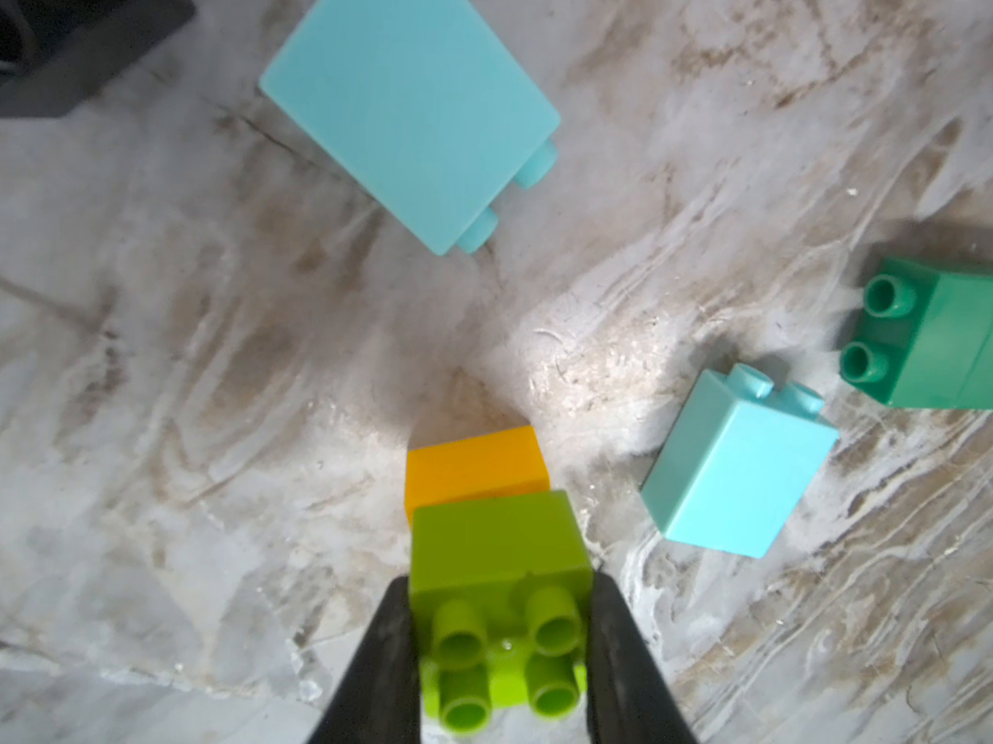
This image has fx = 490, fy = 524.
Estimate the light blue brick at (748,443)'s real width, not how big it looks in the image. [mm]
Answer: The light blue brick at (748,443) has a width of 35 millimetres.
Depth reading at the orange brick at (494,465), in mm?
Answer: The distance between the lens and the orange brick at (494,465) is 110 millimetres.
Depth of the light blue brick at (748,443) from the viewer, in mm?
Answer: The light blue brick at (748,443) sits 116 millimetres from the camera.
